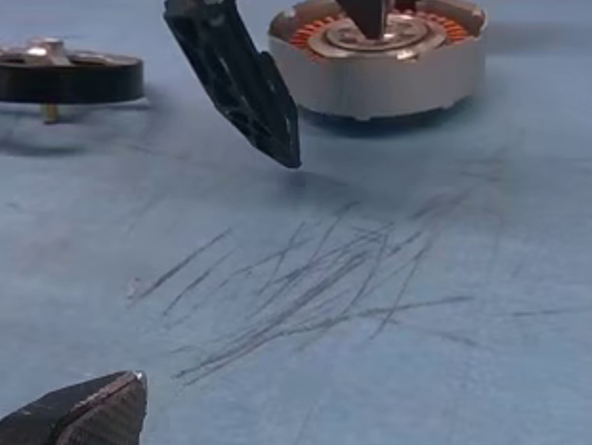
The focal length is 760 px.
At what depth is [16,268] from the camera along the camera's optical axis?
26.9cm

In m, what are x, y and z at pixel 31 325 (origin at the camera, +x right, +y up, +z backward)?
(-0.085, -0.033, -0.241)

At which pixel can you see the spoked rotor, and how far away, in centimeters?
[44,73], 32.9 centimeters

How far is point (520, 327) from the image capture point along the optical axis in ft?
0.73

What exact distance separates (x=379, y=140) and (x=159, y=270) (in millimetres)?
123

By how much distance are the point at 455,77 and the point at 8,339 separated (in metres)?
0.21

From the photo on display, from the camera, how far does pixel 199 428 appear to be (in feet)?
0.66

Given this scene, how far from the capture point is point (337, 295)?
0.804 feet

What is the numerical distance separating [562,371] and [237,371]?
92mm

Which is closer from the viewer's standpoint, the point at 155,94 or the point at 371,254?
the point at 371,254

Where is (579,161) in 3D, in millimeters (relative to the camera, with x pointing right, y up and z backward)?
(114, 24, -306)

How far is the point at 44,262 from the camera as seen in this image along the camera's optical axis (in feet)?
0.89

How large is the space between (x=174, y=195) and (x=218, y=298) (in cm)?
7.1

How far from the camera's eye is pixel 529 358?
0.21m

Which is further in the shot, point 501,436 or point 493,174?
point 493,174

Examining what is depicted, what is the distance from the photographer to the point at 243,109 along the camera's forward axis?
0.29 meters

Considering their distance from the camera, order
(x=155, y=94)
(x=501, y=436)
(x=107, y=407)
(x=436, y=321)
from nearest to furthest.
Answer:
(x=107, y=407) → (x=501, y=436) → (x=436, y=321) → (x=155, y=94)

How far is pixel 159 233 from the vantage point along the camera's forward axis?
282mm
